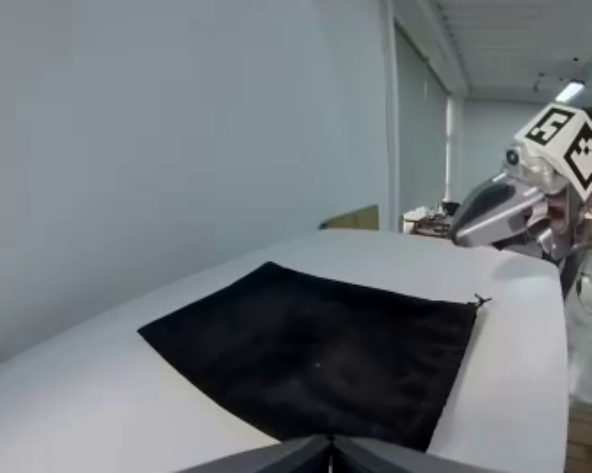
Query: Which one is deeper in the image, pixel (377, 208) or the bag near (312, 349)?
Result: pixel (377, 208)
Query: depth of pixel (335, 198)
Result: 121.9cm
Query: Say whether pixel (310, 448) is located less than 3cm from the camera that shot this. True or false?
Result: false
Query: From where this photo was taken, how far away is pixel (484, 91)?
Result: 403.1cm
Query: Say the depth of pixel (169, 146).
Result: 62.6cm
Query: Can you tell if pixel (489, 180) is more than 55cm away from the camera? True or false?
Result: false
